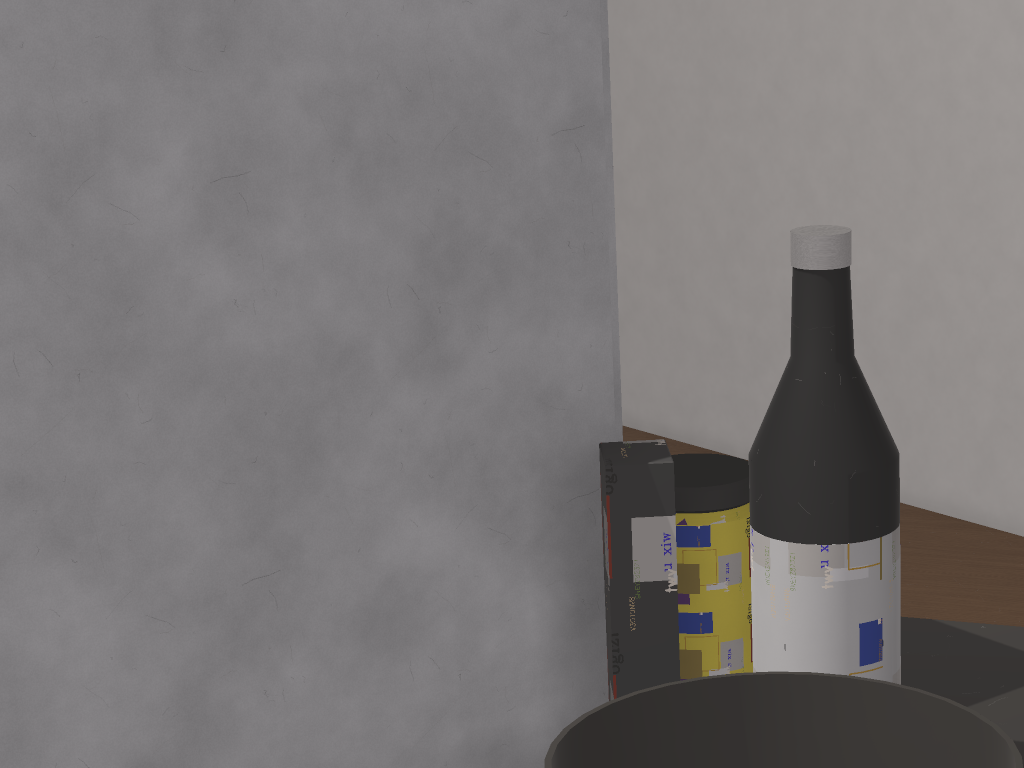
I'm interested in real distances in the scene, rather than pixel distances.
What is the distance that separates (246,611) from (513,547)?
0.160m

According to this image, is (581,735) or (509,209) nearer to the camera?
(581,735)

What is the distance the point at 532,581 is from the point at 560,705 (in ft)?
0.250

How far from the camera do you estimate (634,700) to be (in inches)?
39.97

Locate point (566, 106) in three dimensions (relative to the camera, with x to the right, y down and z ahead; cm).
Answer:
(2.8, -14.3, 114.6)

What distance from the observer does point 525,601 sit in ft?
3.889

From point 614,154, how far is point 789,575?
3.809 meters

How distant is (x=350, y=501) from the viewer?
43.69 inches

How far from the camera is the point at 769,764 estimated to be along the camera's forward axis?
3.418 ft

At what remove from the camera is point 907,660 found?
1.354 m

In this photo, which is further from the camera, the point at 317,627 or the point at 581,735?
the point at 317,627

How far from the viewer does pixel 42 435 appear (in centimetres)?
100.7

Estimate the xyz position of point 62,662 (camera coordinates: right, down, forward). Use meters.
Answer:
(-0.208, 0.129, 1.032)

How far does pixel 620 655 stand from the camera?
3.851 feet

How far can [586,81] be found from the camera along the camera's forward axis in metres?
1.151

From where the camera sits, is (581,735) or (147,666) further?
(147,666)

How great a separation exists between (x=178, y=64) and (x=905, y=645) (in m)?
0.619

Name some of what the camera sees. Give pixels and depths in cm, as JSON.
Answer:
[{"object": "box", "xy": [639, 565], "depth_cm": 116.2}]
